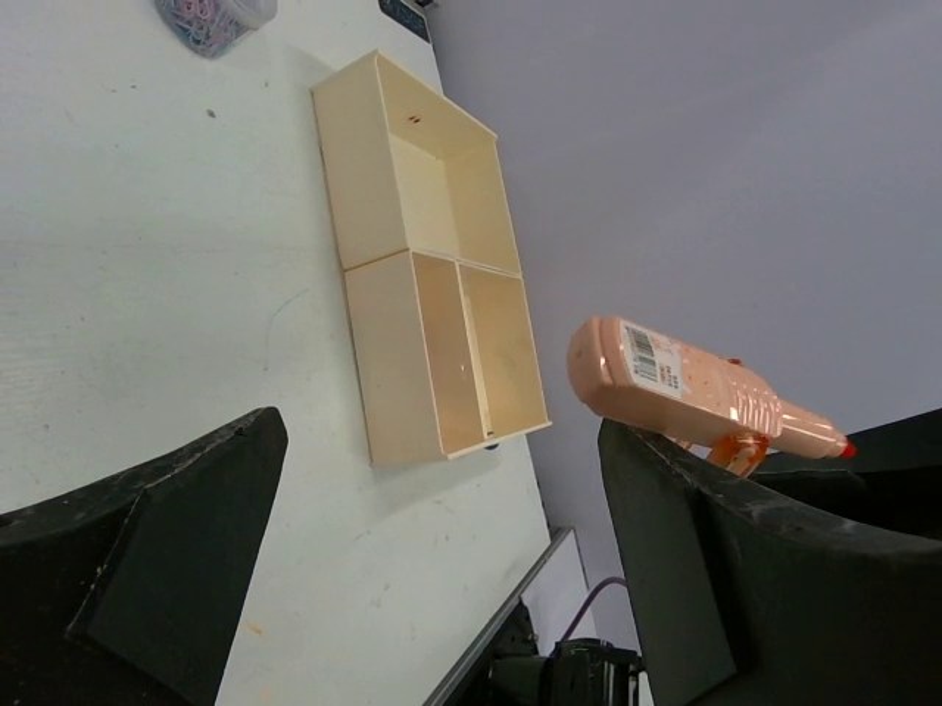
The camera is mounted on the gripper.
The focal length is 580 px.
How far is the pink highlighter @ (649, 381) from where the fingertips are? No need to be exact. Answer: approx. 0.06 m
